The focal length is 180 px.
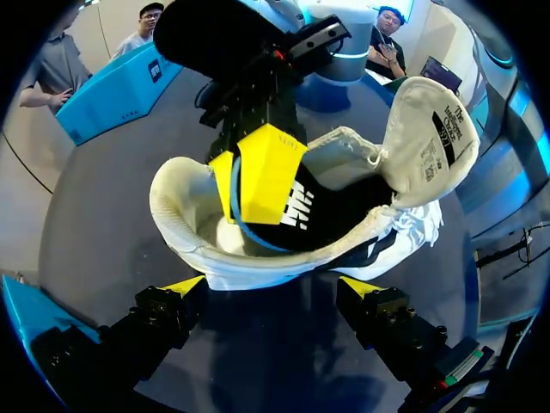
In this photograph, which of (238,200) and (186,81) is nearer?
(238,200)

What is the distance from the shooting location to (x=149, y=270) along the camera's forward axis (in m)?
0.161

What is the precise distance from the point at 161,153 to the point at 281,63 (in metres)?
0.233

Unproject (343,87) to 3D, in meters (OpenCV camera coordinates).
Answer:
(0.174, -0.307, 0.354)

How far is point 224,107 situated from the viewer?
0.120m

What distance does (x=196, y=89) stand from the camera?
32.2cm

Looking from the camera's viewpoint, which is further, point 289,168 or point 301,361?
point 301,361

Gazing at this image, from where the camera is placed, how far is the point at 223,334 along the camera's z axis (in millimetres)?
141

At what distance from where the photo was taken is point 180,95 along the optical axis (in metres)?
0.313

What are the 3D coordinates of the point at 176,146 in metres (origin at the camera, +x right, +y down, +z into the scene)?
(-0.149, -0.098, 0.238)

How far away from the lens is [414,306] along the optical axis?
0.501 feet

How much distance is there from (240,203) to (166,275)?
146 millimetres

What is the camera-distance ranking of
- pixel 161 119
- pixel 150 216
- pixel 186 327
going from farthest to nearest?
pixel 161 119, pixel 150 216, pixel 186 327

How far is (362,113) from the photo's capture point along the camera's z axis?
304 mm

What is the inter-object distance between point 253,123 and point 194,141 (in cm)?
21.0

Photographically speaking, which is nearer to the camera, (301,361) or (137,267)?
(301,361)

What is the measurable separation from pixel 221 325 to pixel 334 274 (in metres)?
0.125

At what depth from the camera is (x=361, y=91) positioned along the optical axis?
1.171 ft

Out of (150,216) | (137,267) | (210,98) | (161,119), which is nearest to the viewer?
(210,98)

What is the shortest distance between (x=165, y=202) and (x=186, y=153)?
18.4 centimetres

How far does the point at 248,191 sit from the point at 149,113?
1.284 feet

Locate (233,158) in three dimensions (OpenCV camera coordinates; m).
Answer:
(-0.020, -0.026, 0.086)

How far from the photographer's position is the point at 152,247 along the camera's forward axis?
173mm
